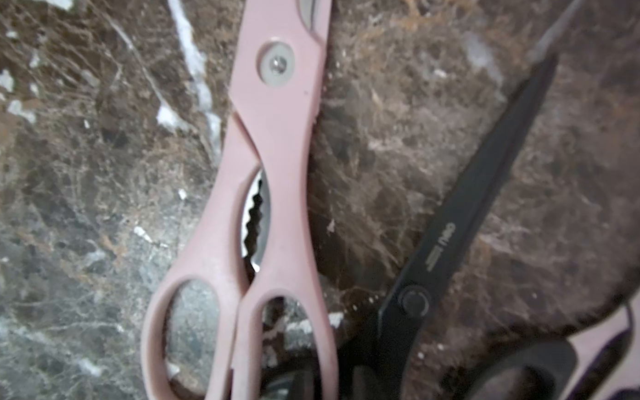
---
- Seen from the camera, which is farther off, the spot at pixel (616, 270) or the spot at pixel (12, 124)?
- the spot at pixel (12, 124)
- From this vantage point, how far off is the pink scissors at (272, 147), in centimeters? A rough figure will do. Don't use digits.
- nine centimetres
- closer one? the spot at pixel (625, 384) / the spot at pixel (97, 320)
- the spot at pixel (625, 384)
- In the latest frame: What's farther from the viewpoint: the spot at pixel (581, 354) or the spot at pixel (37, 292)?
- the spot at pixel (37, 292)
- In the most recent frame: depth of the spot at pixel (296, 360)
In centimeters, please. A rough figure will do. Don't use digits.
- ten centimetres
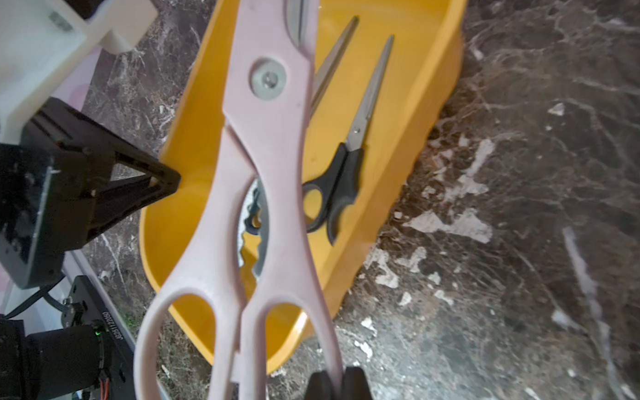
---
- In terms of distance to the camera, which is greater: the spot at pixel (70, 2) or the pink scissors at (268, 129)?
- the spot at pixel (70, 2)
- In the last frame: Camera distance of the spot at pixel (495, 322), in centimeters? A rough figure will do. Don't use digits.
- sixteen centimetres
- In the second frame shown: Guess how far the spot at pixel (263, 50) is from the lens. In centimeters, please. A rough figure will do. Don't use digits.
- ten centimetres
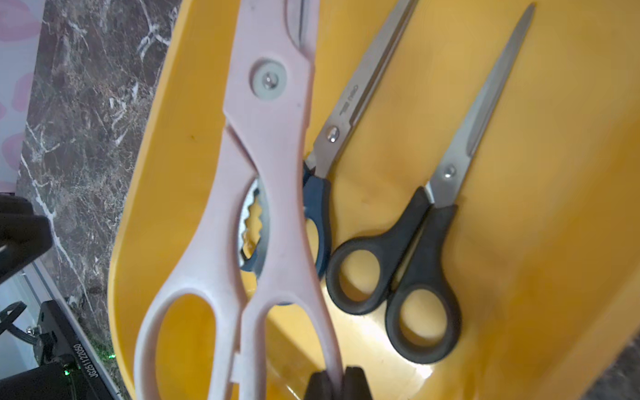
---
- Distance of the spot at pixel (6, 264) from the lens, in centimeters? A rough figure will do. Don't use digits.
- twelve centimetres
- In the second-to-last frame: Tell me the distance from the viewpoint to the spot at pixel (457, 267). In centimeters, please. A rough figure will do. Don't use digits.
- eighteen centimetres
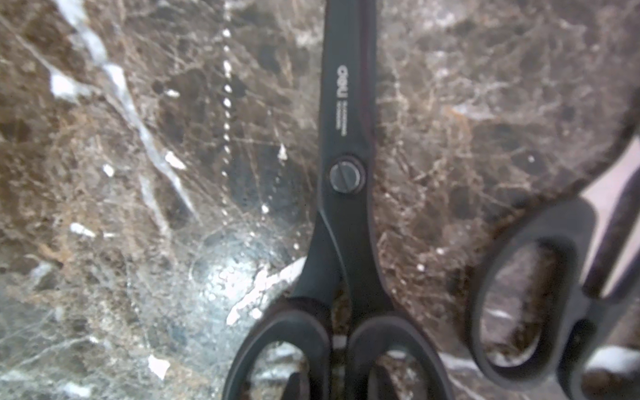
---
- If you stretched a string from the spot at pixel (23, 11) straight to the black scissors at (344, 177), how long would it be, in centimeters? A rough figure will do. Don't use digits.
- ten centimetres
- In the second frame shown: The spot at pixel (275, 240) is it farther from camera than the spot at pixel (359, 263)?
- no
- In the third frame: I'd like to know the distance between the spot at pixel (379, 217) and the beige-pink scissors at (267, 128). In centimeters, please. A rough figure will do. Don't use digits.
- eight centimetres
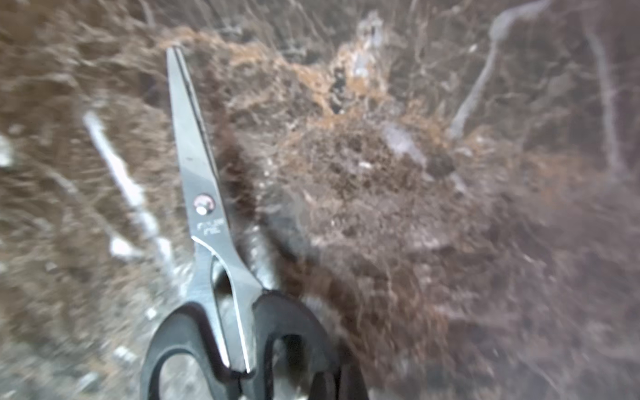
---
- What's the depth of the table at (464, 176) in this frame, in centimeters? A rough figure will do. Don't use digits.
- nine centimetres
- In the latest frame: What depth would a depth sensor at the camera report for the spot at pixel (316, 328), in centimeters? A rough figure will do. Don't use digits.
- nine centimetres
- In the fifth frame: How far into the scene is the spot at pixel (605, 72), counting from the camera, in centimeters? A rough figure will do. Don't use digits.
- eight centimetres
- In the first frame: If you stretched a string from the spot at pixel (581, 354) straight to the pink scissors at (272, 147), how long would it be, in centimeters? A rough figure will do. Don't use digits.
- eleven centimetres
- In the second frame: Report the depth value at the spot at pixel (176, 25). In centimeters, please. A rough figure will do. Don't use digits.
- thirty-seven centimetres
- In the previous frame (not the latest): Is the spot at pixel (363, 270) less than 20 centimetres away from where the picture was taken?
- yes
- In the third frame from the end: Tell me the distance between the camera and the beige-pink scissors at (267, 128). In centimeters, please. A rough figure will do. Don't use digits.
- nine centimetres
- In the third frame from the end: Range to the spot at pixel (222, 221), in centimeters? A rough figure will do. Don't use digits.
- nine centimetres
